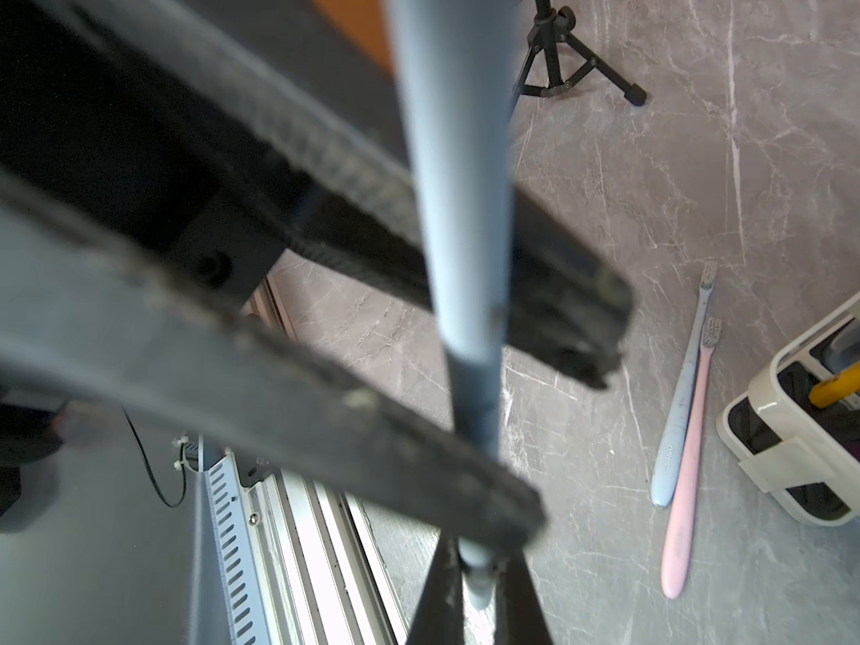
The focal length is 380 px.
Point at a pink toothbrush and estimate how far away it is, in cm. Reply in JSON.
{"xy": [682, 513], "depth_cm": 25.3}
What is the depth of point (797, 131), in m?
0.341
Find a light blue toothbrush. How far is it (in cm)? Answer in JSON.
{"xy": [667, 462], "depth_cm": 26.7}
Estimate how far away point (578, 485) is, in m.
0.286
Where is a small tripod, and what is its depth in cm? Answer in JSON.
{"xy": [552, 33], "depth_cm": 38.6}
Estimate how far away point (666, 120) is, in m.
0.394
